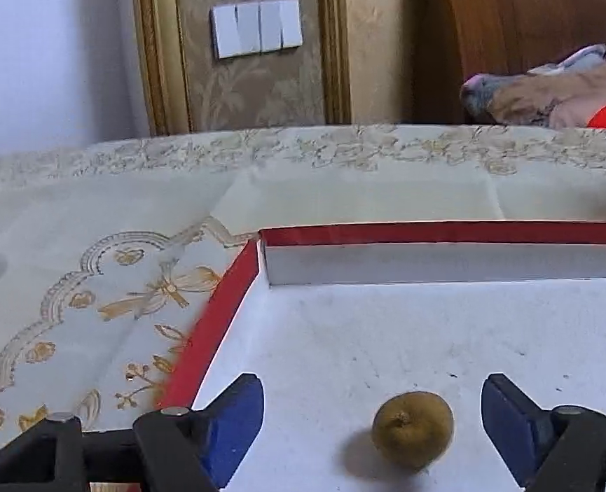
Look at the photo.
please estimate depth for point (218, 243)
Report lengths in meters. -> 0.338m
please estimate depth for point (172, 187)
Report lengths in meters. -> 0.453m
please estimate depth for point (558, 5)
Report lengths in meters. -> 1.283m
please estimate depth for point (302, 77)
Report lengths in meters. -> 0.974m
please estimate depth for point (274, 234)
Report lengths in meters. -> 0.280m
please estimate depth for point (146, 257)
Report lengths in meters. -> 0.347m
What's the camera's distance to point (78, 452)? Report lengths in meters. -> 0.084m
